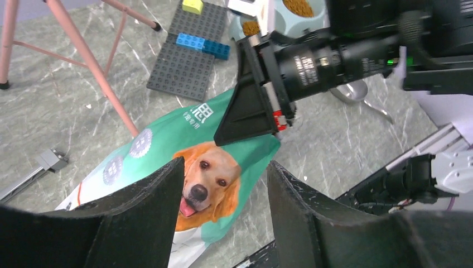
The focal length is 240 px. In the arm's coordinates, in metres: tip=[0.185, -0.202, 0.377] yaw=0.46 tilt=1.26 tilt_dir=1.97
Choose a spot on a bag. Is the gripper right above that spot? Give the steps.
Bag: at (223, 168)
Spot straight below the gripper: (207, 193)
Error right in the picture ≈ 0.017 m
Error up in the picture ≈ 0.030 m
Picture right, in the arm's axes = (cos(yaw), sin(yaw)) = (cos(0.46), sin(0.46)) = (0.896, 0.444)
Picture up, in the arm's axes = (-sin(yaw), cos(yaw)) = (-0.444, 0.896)
Move = error right × picture right + error up × picture up = 0.017 × (0.896, 0.444) + 0.030 × (-0.444, 0.896) = (0.002, 0.034) m
Goal = tip + move = (0.185, -0.202) + (0.002, 0.034) = (0.187, -0.168) m
Length of the move = √(0.002² + 0.034²) = 0.034 m
Lined up (within 0.02 m)? 0.034 ≥ 0.02, so no
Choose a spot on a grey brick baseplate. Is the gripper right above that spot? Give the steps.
Grey brick baseplate: at (179, 77)
Spot straight below the gripper: (207, 193)
Error right in the picture ≈ -0.064 m
Error up in the picture ≈ 0.286 m
Picture right, in the arm's axes = (cos(yaw), sin(yaw)) = (cos(0.46), sin(0.46)) = (0.896, 0.444)
Picture up, in the arm's axes = (-sin(yaw), cos(yaw)) = (-0.444, 0.896)
Move = error right × picture right + error up × picture up = -0.064 × (0.896, 0.444) + 0.286 × (-0.444, 0.896) = (-0.184, 0.228) m
Goal = tip + move = (0.185, -0.202) + (-0.184, 0.228) = (0.001, 0.026) m
Length of the move = √((-0.184)² + 0.228²) = 0.293 m
Lined up (within 0.02 m)? 0.293 ≥ 0.02, so no
